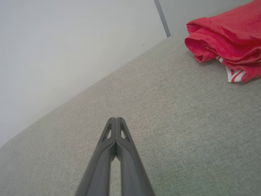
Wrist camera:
Give me the range from the camera to the garment seen at x=234, y=41. Use centimeters. Roughly is fine. -> 19
how far away is point x=216, y=185 from the camera in this shot
Use centimeters. Roughly is fine. -> 13
What's the range from the camera to point x=207, y=94? Use centimeters. Roughly is fine. -> 20
Along the viewing direction, how far away is point x=193, y=67? Use centimeters. Roughly is fine. -> 25
Which one is more in the foreground, point x=252, y=186 or point x=116, y=186? -> point x=252, y=186
Camera-to-point x=139, y=94 range? Use centimeters. Roughly is fine. -> 26
Looking at this photo, what's the depth of point x=236, y=133? Use centimeters. Roughly is fine. -> 15
